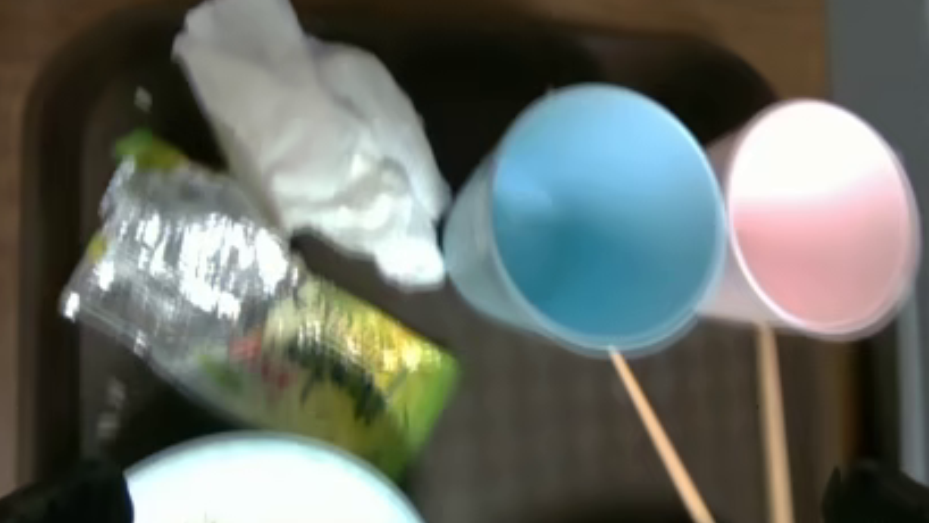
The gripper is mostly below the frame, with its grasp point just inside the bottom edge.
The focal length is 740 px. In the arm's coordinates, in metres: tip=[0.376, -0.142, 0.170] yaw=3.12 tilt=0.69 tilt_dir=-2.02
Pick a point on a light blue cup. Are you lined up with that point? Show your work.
Light blue cup: at (587, 226)
Where the gripper would land if lowered straight down: (317, 410)
Gap right in the image ≈ 0.092 m
Gap up in the image ≈ 0.067 m
Image right, in the arm's axes = (cos(yaw), sin(yaw)) = (cos(3.12), sin(3.12)) = (-1.000, 0.022)
Image up, in the arm's axes = (-sin(yaw), cos(yaw)) = (-0.022, -1.000)
Move = gap right · image right + gap up · image up = 0.092 · (-1.000, 0.022) + 0.067 · (-0.022, -1.000) = (-0.093, -0.065) m
New position = tip + move = (0.376, -0.142) + (-0.093, -0.065) = (0.283, -0.207) m
Distance to move = √((-0.093)² + (-0.065)²) = 0.113 m
Lined up (within 0.02 m)? 0.113 ≥ 0.02, so no
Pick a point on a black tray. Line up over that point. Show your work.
Black tray: at (537, 485)
Where the gripper would land if lowered straight down: (317, 410)
Gap right in the image ≈ 0.083 m
Gap up in the image ≈ -0.028 m
Image right, in the arm's axes = (cos(yaw), sin(yaw)) = (cos(3.12), sin(3.12)) = (-1.000, 0.022)
Image up, in the arm's axes = (-sin(yaw), cos(yaw)) = (-0.022, -1.000)
Move = gap right · image right + gap up · image up = 0.083 · (-1.000, 0.022) + (-0.028) · (-0.022, -1.000) = (-0.082, 0.030) m
New position = tip + move = (0.376, -0.142) + (-0.082, 0.030) = (0.294, -0.112) m
Distance to move = √((-0.082)² + 0.030²) = 0.087 m
Lined up to begin with (within 0.02 m)? 0.087 ≥ 0.02, so no
